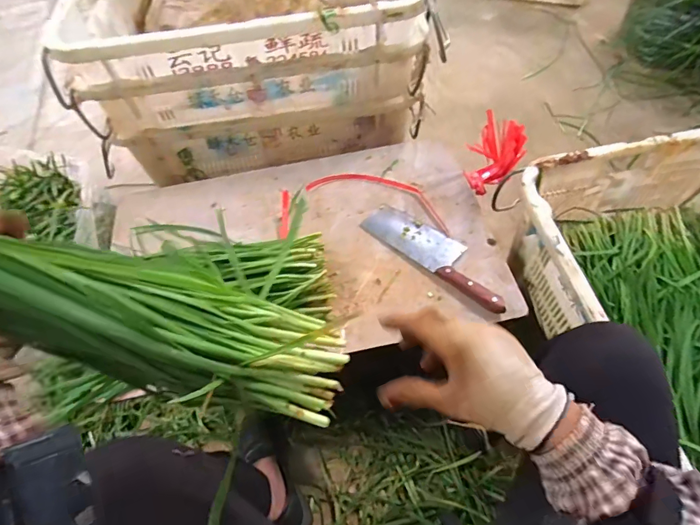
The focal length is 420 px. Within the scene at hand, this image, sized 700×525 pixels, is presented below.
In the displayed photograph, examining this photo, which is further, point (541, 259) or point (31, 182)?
point (31, 182)

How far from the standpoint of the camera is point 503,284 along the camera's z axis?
2.246ft

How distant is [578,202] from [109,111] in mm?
937

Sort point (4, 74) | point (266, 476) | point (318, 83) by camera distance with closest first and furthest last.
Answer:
point (266, 476) < point (318, 83) < point (4, 74)

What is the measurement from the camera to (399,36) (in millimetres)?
731

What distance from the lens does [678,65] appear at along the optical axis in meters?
1.29

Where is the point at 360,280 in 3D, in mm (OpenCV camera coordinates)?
(17, 31, 704)

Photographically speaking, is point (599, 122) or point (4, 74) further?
point (4, 74)

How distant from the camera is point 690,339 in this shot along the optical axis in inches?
28.95

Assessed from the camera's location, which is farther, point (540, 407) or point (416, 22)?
point (416, 22)

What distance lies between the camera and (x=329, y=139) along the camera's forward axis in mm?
924

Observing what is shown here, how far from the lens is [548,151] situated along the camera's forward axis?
124.8cm

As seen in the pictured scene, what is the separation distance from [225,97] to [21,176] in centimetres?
57.6

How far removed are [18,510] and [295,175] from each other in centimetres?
68.4

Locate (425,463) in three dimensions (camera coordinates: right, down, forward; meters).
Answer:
(0.144, 0.387, 0.810)

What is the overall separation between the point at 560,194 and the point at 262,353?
729mm

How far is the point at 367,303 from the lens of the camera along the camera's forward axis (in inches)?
26.74

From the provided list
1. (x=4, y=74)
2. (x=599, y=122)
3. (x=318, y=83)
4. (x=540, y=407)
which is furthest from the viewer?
(x=4, y=74)

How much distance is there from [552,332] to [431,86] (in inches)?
40.11

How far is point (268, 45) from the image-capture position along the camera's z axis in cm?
73.4

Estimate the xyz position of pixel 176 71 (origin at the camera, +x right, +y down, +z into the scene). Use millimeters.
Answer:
(-310, -341, 749)

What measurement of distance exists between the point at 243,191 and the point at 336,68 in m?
0.29

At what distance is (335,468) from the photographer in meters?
0.82
